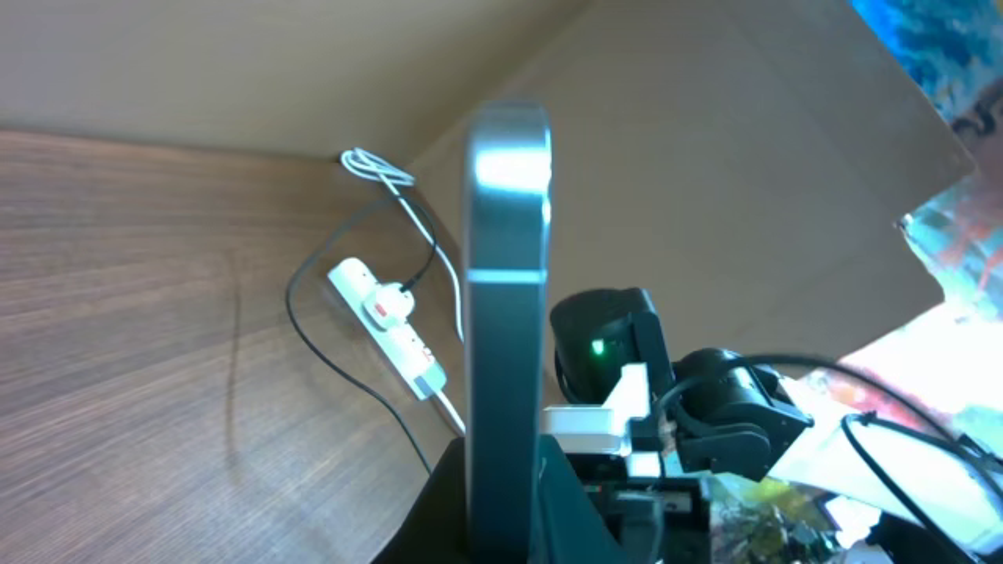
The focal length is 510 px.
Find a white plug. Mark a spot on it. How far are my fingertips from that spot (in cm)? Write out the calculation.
Where the fingertips would meet: at (498, 463), depth ~ 9.5 cm
White plug: at (387, 304), depth ~ 61.8 cm
Ahead = object depth - fingertip depth = 61.8 - 9.5 = 52.3 cm
Right of the fingertips ~ -13.9 cm
Down from the fingertips ~ -0.8 cm
Straight-line distance = sqrt(ahead**2 + right**2 + down**2) = sqrt(52.3**2 + (-13.9)**2 + (-0.8)**2) = 54.1 cm
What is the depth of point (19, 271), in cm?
35.7
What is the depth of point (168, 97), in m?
0.50
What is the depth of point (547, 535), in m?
0.06
